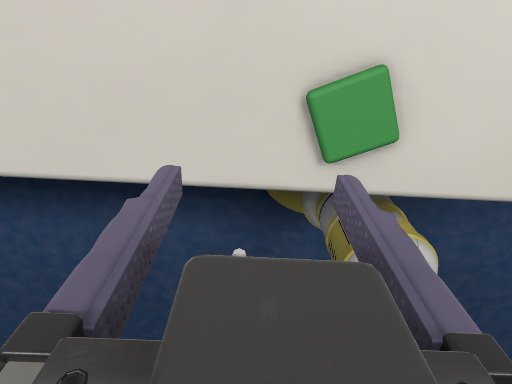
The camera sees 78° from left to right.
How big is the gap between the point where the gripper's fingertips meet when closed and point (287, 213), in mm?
973

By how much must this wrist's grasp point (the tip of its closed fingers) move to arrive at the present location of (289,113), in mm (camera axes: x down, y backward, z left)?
(-51, -53, -22)

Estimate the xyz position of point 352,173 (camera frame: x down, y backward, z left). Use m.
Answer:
(-0.014, -0.243, -0.074)

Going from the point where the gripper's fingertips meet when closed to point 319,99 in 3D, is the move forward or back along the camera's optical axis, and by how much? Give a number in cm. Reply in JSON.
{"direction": "forward", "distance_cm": 3.9}

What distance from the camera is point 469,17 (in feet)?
0.64

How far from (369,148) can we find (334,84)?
0.171ft

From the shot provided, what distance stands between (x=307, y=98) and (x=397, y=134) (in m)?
0.07

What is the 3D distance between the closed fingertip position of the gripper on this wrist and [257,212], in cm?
96.3

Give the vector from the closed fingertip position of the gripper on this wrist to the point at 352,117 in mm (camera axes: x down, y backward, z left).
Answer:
(-46, -44, -63)

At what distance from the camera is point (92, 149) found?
0.761 ft

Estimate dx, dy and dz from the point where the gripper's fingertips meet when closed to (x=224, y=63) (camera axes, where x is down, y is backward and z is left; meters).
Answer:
(-0.080, -0.038, 0.022)

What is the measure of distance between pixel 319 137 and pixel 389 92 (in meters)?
0.05

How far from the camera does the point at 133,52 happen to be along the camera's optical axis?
0.665ft

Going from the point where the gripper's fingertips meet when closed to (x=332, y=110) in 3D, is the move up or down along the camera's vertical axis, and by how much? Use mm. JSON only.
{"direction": "up", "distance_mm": 50}

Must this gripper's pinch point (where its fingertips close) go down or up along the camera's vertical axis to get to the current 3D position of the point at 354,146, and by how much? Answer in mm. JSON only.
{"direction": "up", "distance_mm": 28}

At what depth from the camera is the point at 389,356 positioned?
0.04m

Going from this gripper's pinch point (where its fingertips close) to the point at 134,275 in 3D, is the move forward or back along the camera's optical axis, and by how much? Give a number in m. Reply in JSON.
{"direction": "back", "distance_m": 0.070}

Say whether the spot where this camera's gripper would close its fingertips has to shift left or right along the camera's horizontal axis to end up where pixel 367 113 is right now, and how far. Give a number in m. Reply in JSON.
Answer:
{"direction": "right", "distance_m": 0.073}

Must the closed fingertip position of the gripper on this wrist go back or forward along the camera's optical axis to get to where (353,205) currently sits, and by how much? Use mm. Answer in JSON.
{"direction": "back", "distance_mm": 30}

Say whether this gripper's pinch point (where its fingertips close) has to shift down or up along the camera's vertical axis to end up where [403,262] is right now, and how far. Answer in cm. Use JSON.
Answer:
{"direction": "down", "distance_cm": 2.7}
